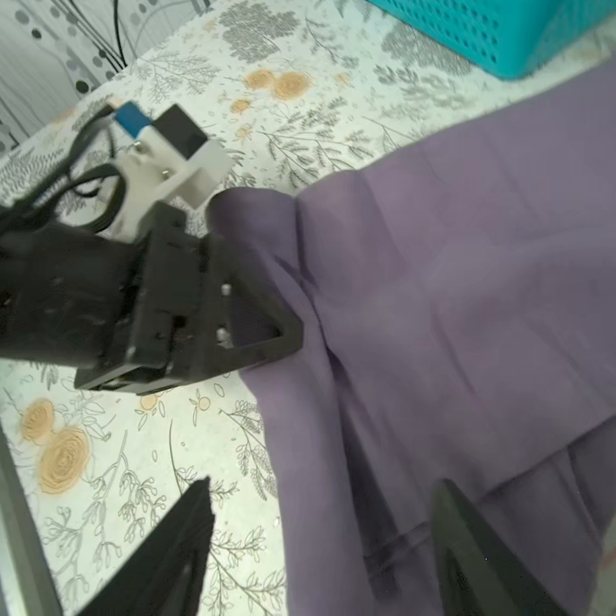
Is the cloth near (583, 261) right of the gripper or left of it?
right
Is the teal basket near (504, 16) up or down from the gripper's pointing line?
up
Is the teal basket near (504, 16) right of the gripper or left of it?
right
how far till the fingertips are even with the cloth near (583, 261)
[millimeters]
129 mm
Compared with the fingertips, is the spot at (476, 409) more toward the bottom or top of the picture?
top
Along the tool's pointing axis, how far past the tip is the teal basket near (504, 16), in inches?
10.1 in
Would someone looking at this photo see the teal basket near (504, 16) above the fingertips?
yes
